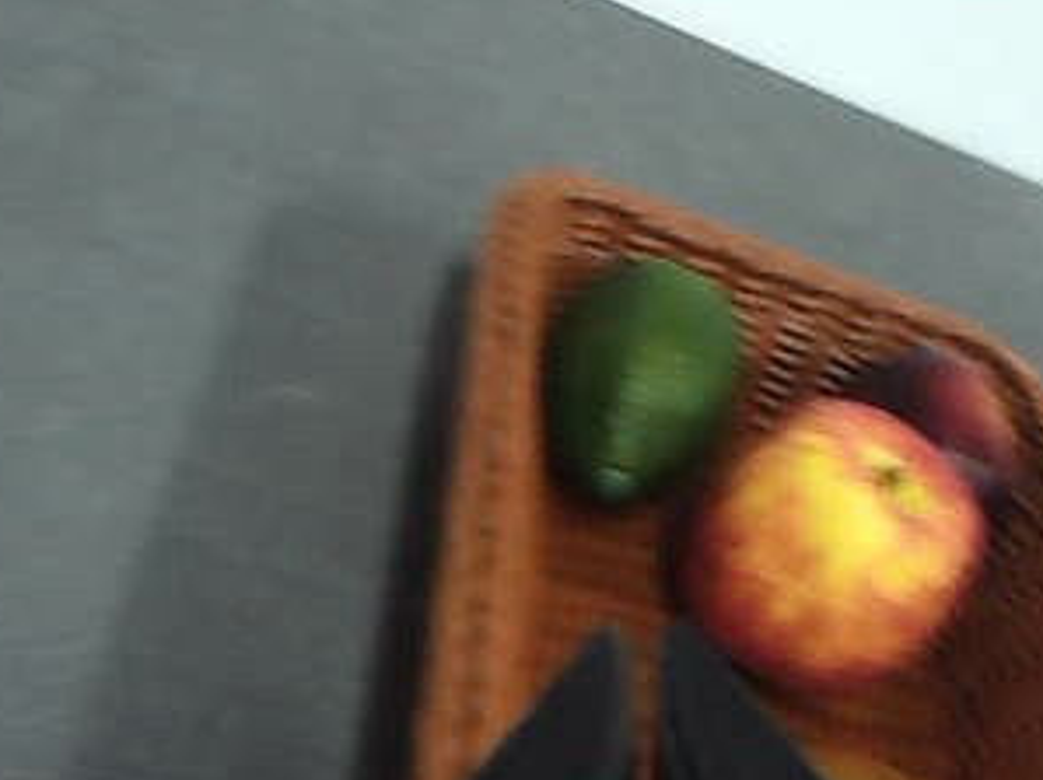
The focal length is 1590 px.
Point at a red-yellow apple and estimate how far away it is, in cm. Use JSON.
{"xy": [834, 550], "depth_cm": 38.3}
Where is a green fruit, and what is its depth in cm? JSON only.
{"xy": [638, 379], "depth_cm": 42.1}
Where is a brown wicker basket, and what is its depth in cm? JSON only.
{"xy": [1034, 736], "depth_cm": 42.0}
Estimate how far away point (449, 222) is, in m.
0.55
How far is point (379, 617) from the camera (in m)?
0.39
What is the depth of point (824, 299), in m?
0.50
